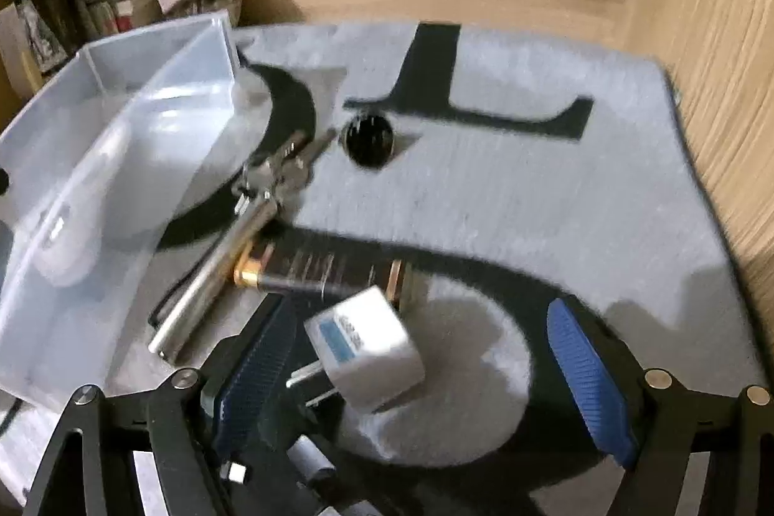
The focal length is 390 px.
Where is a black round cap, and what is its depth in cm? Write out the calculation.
Location: (370, 139)
Edge pixels: (350, 159), (389, 121)
Apparent size = sqrt((389 - 350)^2 + (159 - 121)^2) = 54 px
Real size: about 3.1 cm
Depth = focal length * real size / apparent size = 390 * 3.1 / 54 = 22.4 cm
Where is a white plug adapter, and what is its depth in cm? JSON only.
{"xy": [367, 351], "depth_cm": 11.0}
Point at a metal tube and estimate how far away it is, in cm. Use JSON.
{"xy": [212, 276], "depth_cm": 15.8}
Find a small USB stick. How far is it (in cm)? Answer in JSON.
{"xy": [337, 488], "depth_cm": 10.3}
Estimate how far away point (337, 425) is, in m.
0.125
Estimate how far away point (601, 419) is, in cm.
7.0
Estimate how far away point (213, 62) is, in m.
0.240
